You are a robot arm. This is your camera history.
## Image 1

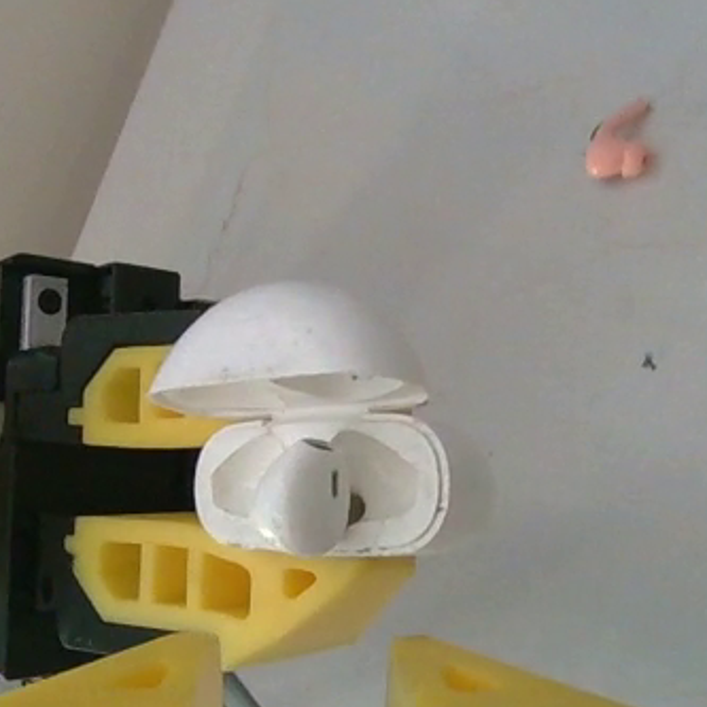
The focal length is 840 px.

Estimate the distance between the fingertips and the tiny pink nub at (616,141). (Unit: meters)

0.27 meters.

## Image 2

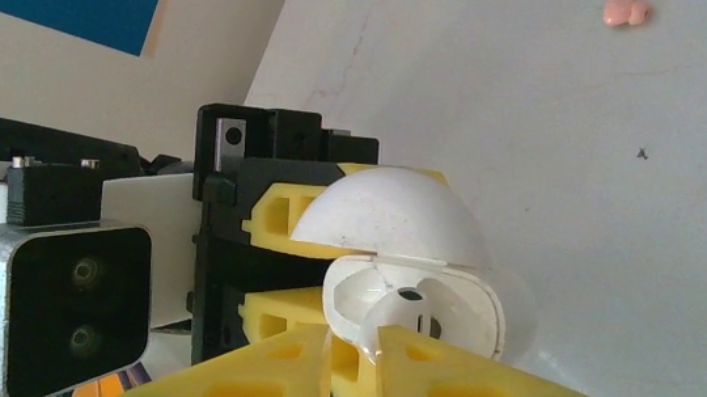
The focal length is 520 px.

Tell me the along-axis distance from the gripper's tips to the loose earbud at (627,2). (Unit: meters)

0.21 meters.

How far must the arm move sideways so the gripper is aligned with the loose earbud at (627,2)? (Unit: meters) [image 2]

Right: 0.14 meters.

